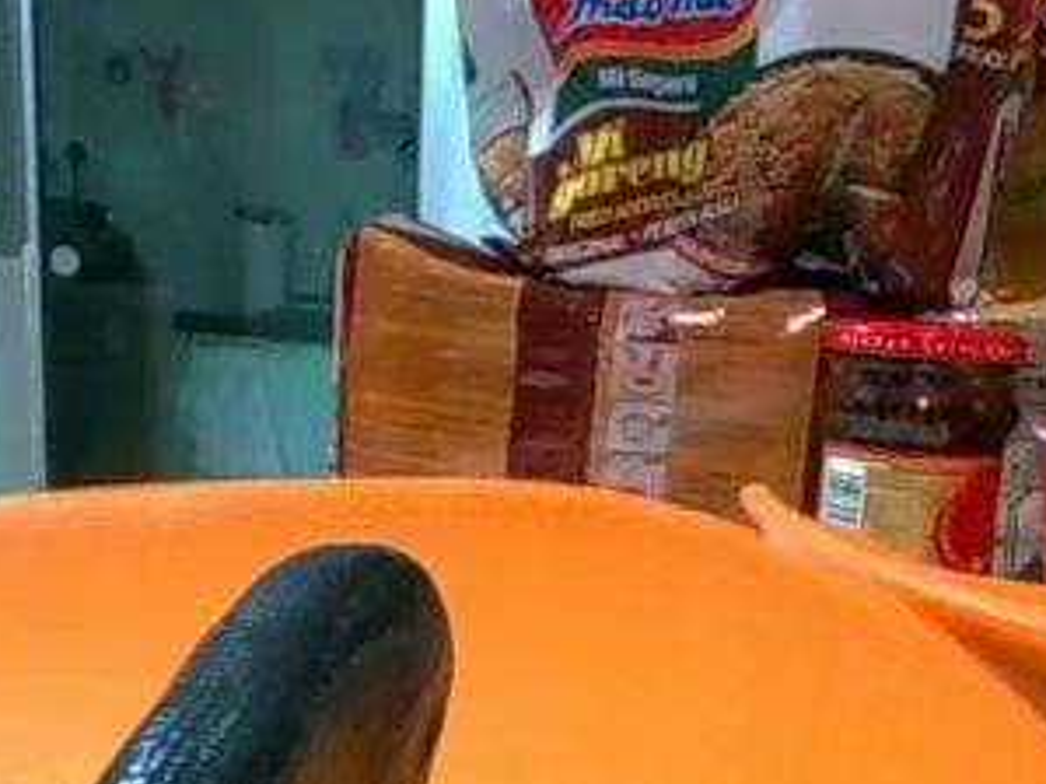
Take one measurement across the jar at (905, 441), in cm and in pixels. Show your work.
Real span ~ 5.4 cm
Edge pixels: (823, 436), (1001, 448)
Span in pixels = sqrt((1001 - 823)**2 + (448 - 436)**2) = 178 px
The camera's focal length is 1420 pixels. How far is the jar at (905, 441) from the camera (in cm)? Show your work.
Distance = focal length * real span / span in pixels = 1420 * 5.4 / 178 = 43.1 cm
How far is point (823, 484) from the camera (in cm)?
44.7
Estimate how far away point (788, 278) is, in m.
0.47
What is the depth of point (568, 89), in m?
0.46
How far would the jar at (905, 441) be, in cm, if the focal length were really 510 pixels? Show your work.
Distance = focal length * real span / span in pixels = 510 * 5.4 / 178 = 15.5 cm
